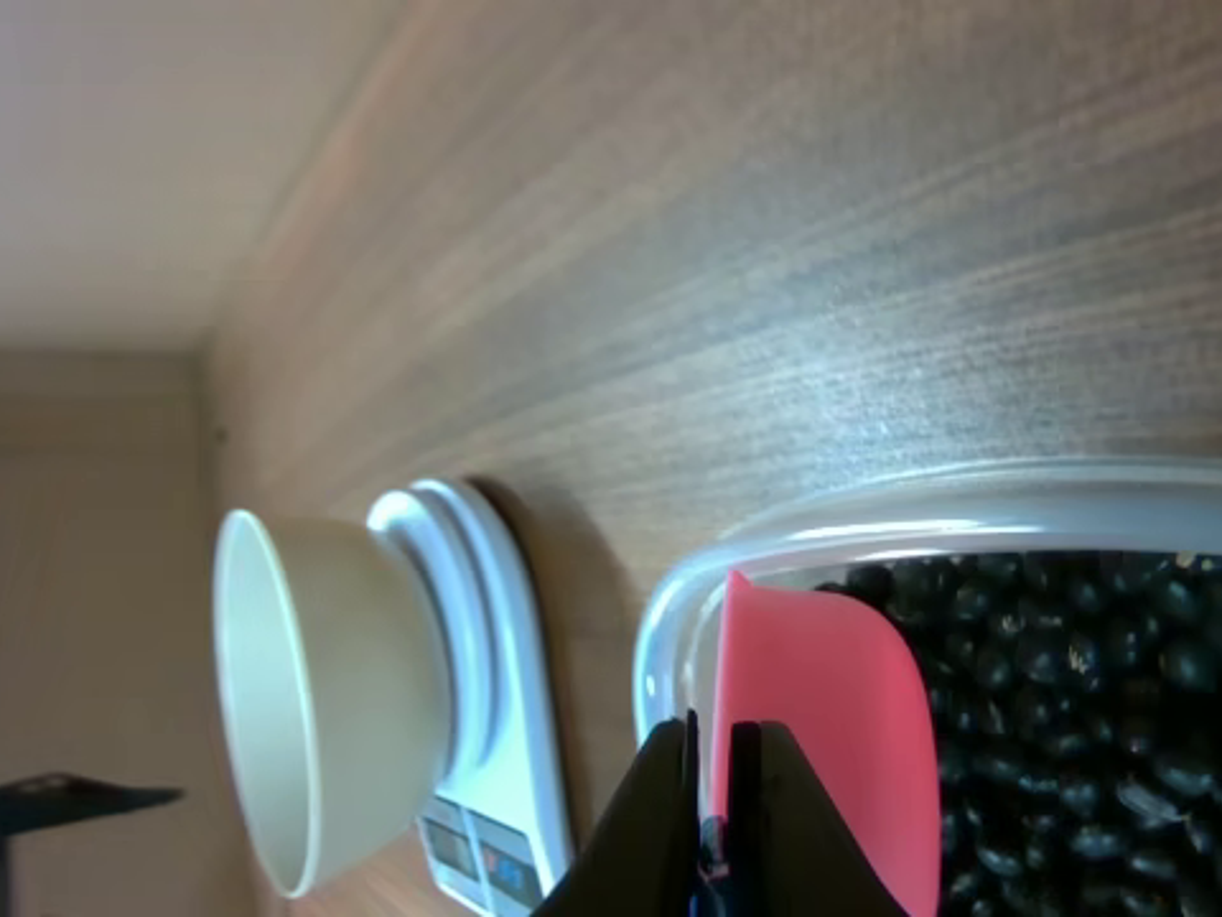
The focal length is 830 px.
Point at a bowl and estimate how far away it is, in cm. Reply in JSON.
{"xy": [334, 678], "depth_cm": 30.4}
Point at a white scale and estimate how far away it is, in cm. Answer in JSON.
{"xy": [492, 818], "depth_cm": 37.6}
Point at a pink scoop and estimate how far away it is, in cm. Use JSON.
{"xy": [815, 661], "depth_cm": 11.2}
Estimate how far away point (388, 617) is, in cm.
32.7
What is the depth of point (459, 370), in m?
0.418
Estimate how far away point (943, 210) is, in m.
0.201
